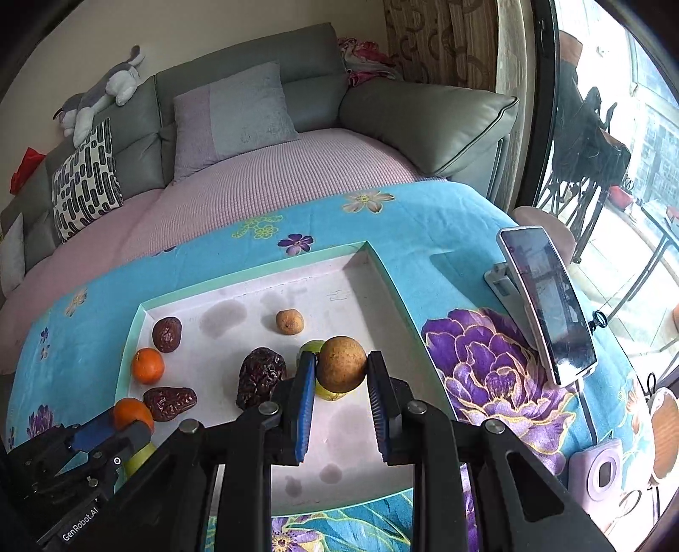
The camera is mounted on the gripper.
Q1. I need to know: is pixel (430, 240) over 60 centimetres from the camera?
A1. no

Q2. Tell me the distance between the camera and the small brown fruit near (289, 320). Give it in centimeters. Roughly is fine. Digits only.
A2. 23

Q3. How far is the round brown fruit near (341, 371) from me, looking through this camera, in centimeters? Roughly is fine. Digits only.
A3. 11

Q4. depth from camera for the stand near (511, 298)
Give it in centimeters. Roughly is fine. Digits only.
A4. 23

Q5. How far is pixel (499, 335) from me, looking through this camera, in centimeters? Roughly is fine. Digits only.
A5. 20

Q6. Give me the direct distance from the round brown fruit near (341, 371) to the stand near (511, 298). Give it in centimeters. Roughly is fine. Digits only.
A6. 22

